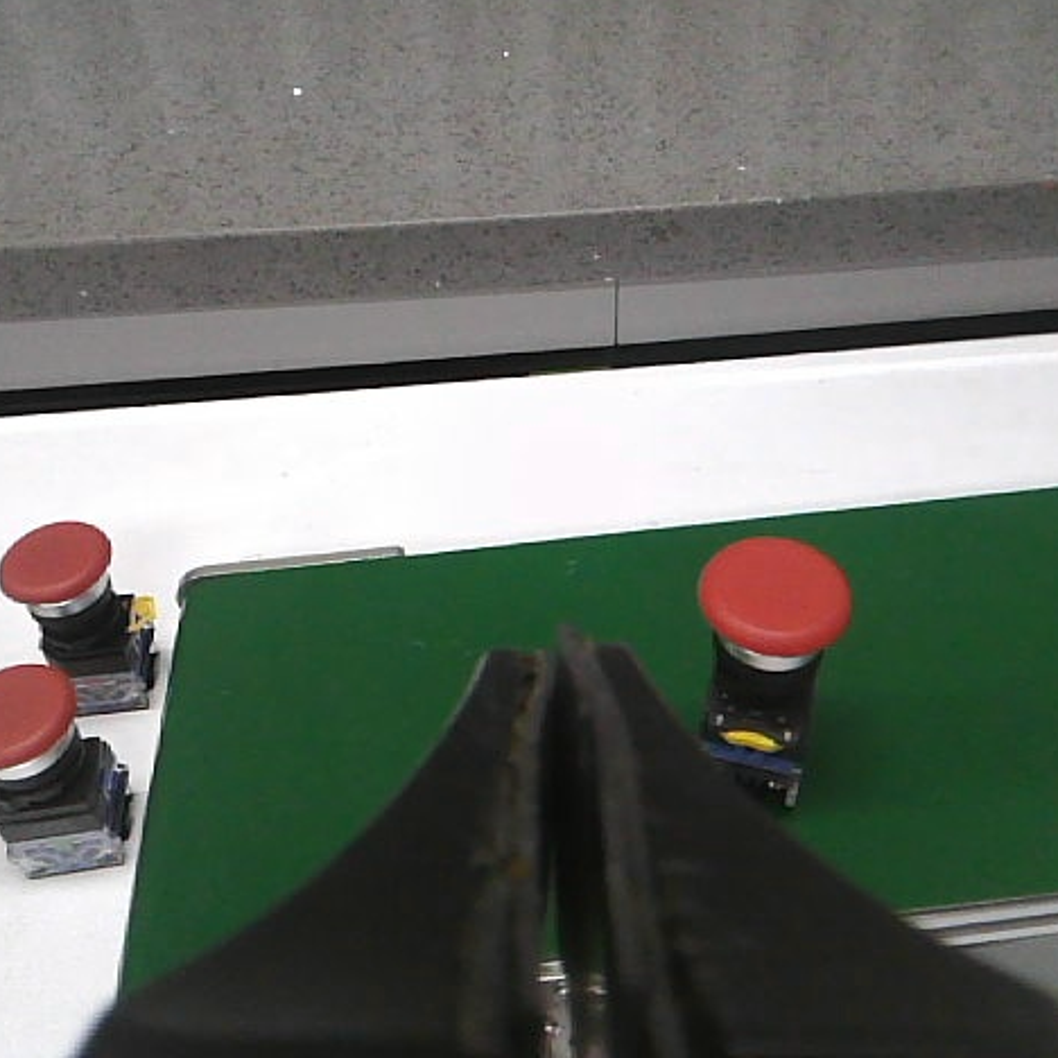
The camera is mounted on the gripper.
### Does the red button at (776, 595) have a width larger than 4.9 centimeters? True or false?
false

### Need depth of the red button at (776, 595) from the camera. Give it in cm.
28.3

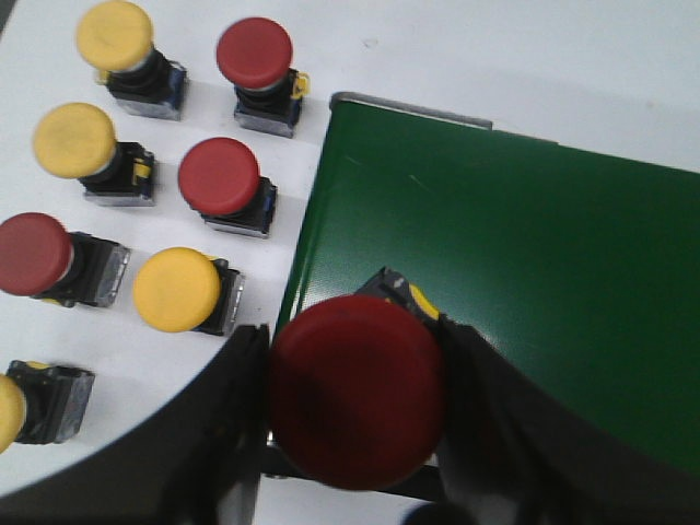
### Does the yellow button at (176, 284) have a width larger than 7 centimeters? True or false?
false

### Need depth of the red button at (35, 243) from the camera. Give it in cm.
24.2

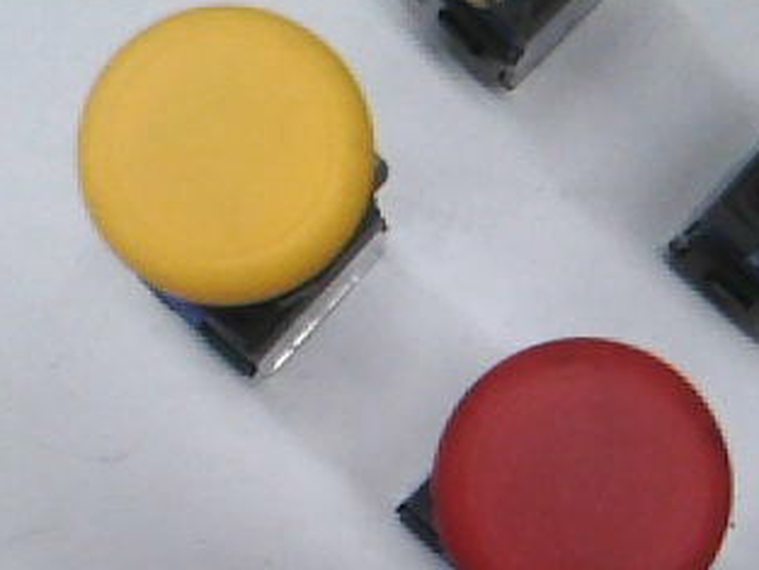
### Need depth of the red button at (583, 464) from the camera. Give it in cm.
15.1

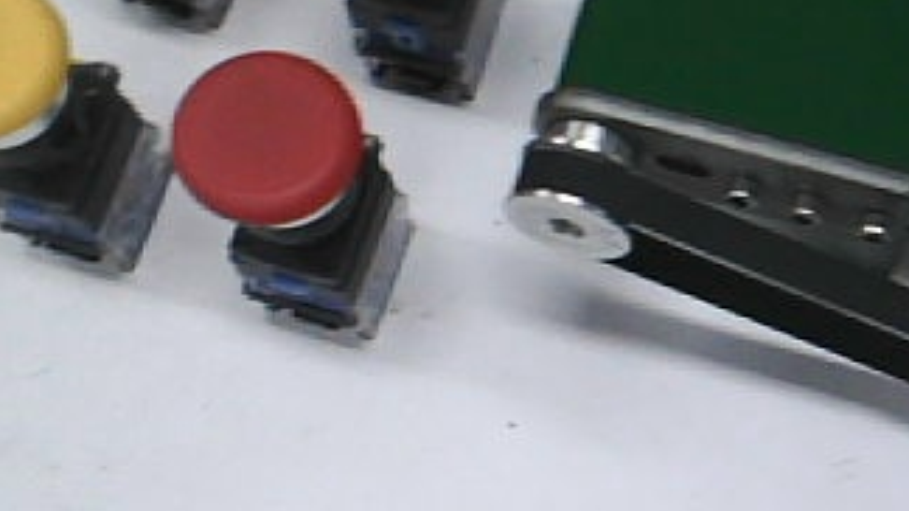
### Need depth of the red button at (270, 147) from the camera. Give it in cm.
27.5

